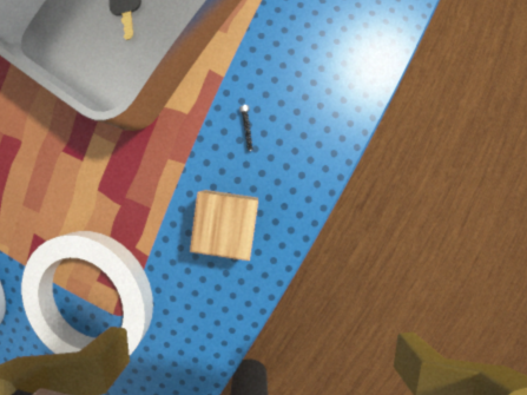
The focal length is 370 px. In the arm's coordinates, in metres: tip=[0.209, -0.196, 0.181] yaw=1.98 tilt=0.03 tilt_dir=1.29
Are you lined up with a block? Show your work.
Block: at (224, 224)
Where the gripper would land: (258, 267)
Gap right in the image: about -0.023 m
Gap up in the image: about 0.038 m
Image right, in the arm's axes = (cos(yaw), sin(yaw)) = (cos(1.98), sin(1.98)) = (-0.398, 0.917)
Image up, in the arm's axes = (-sin(yaw), cos(yaw)) = (-0.917, -0.398)
Move = gap right * image right + gap up * image up = -0.023 * (-0.398, 0.917) + 0.038 * (-0.917, -0.398) = (-0.026, -0.036) m
Target = tip + move = (0.209, -0.196) + (-0.026, -0.036) = (0.183, -0.232) m
Length of the move = sqrt((-0.026)^2 + (-0.036)^2) = 0.044 m
Lined up (within 0.02 m)? 0.044 >= 0.02, so no
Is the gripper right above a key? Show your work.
Key: at (125, 5)
Where the gripper would land: (258, 267)
Gap right in the image: about -0.111 m
Gap up in the image: about 0.205 m
Image right, in the arm's axes = (cos(yaw), sin(yaw)) = (cos(1.98), sin(1.98)) = (-0.398, 0.917)
Image up, in the arm's axes = (-sin(yaw), cos(yaw)) = (-0.917, -0.398)
Move = gap right * image right + gap up * image up = -0.111 * (-0.398, 0.917) + 0.205 * (-0.917, -0.398) = (-0.144, -0.183) m
Target = tip + move = (0.209, -0.196) + (-0.144, -0.183) = (0.065, -0.379) m
Length of the move = sqrt((-0.144)^2 + (-0.183)^2) = 0.233 m
Lined up (within 0.02 m)? 0.233 >= 0.02, so no
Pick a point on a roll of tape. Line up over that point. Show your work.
Roll of tape: at (110, 262)
Where the gripper would land: (258, 267)
Gap right in the image: about -0.106 m
Gap up in the image: about 0.006 m
Image right, in the arm's axes = (cos(yaw), sin(yaw)) = (cos(1.98), sin(1.98)) = (-0.398, 0.917)
Image up, in the arm's axes = (-sin(yaw), cos(yaw)) = (-0.917, -0.398)
Move = gap right * image right + gap up * image up = -0.106 * (-0.398, 0.917) + 0.006 * (-0.917, -0.398) = (0.037, -0.100) m
Target = tip + move = (0.209, -0.196) + (0.037, -0.100) = (0.246, -0.296) m
Length of the move = sqrt(0.037^2 + (-0.100)^2) = 0.107 m
Lined up already (within 0.02 m)? 0.107 >= 0.02, so no
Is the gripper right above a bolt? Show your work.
Bolt: at (246, 125)
Where the gripper would land: (258, 267)
Gap right in the image: about -0.010 m
Gap up in the image: about 0.106 m
Image right, in the arm's axes = (cos(yaw), sin(yaw)) = (cos(1.98), sin(1.98)) = (-0.398, 0.917)
Image up, in the arm's axes = (-sin(yaw), cos(yaw)) = (-0.917, -0.398)
Move = gap right * image right + gap up * image up = -0.010 * (-0.398, 0.917) + 0.106 * (-0.917, -0.398) = (-0.093, -0.051) m
Target = tip + move = (0.209, -0.196) + (-0.093, -0.051) = (0.116, -0.247) m
Length of the move = sqrt((-0.093)^2 + (-0.051)^2) = 0.106 m
Lined up (within 0.02 m)? 0.106 >= 0.02, so no
